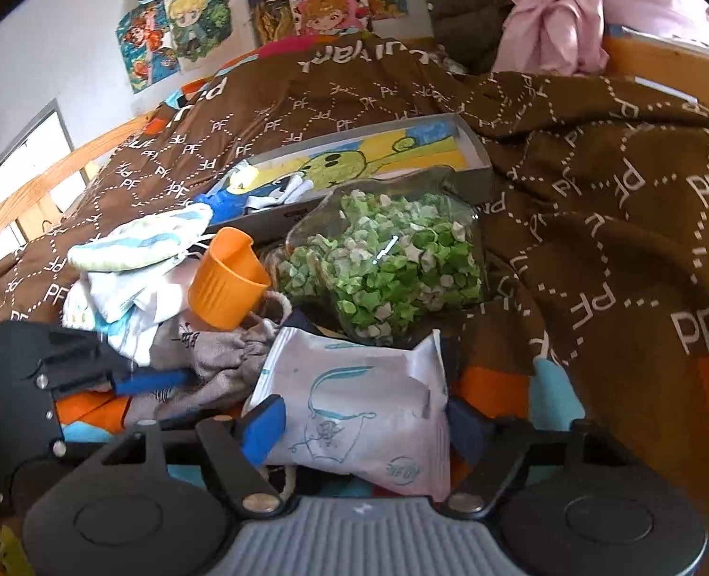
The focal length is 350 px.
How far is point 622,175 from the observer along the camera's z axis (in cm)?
19.6

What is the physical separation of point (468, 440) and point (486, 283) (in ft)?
0.480

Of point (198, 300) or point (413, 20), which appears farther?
point (413, 20)

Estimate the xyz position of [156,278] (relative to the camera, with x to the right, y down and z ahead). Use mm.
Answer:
(-151, -10, 239)

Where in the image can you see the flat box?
(476, 145)

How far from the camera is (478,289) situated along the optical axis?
0.223 metres

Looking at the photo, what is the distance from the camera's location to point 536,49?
0.378 metres

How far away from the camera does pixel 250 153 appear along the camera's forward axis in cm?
60.1

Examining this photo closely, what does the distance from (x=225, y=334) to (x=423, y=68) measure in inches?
23.88

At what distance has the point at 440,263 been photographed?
0.216 m

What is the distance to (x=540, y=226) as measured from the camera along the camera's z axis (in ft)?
0.828

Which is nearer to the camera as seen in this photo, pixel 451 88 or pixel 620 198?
pixel 620 198

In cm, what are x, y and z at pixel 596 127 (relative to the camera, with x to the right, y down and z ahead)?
(21.4, -15.0, 23.4)

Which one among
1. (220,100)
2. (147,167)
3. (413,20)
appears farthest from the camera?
(413,20)

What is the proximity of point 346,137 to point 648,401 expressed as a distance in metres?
0.522

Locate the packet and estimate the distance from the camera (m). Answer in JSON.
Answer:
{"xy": [355, 409], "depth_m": 0.136}

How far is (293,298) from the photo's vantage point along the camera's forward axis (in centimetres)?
25.9

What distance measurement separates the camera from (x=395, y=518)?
50mm

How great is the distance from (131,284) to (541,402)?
0.899 feet
